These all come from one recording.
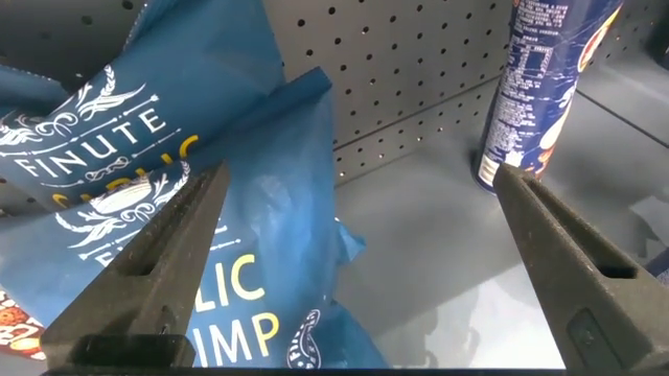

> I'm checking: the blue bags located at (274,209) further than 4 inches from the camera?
yes
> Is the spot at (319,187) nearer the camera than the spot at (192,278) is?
no
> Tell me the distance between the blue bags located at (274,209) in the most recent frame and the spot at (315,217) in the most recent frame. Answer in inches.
0.9 inches
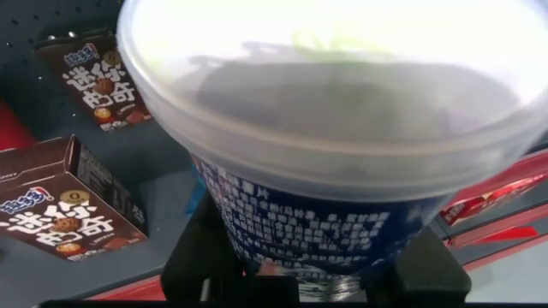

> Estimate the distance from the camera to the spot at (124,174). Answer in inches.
15.4 inches
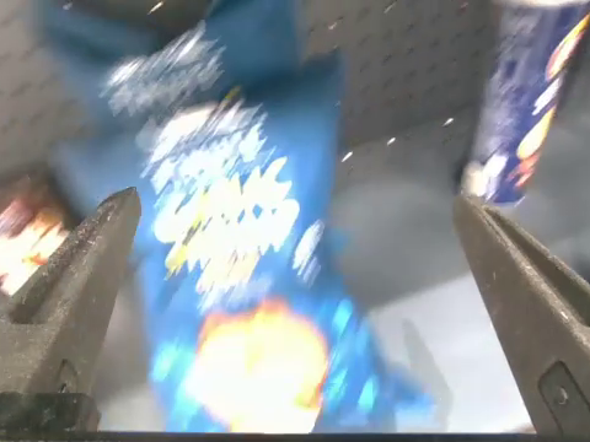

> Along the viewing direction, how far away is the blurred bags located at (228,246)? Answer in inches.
9.6 inches
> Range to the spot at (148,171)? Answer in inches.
10.0 inches
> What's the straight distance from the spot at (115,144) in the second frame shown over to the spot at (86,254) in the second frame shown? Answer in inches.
6.8 inches
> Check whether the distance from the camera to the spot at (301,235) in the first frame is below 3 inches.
no
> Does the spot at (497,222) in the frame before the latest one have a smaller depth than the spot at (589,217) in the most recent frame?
no
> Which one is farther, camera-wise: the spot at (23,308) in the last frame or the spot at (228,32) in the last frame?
the spot at (228,32) in the last frame
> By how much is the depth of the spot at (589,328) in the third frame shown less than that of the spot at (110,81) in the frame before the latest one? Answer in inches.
12.1 inches
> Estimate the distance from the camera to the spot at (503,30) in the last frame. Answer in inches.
12.8 inches
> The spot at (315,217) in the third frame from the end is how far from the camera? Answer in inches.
6.9 inches
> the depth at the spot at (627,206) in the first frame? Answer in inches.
12.9 inches
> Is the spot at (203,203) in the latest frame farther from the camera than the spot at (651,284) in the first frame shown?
yes
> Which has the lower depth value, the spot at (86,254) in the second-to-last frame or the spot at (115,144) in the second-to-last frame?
the spot at (86,254) in the second-to-last frame
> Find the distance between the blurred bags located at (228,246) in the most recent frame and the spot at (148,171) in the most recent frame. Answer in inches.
2.8 inches
